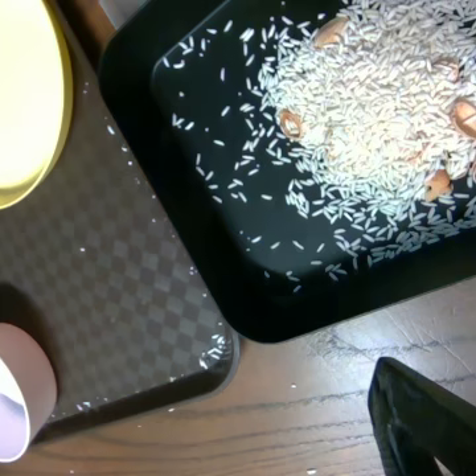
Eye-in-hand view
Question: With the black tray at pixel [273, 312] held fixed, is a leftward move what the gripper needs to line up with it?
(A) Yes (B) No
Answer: (B)

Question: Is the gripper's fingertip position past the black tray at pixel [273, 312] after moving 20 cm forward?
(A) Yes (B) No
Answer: (A)

